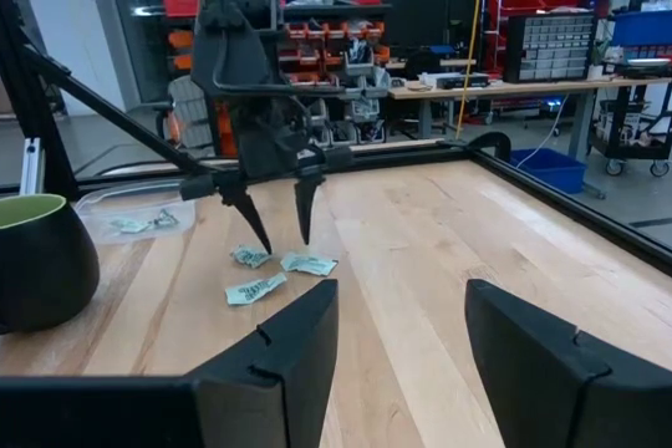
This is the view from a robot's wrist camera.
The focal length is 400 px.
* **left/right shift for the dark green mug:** 0.280 m to the left
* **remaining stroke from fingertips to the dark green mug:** 0.198 m
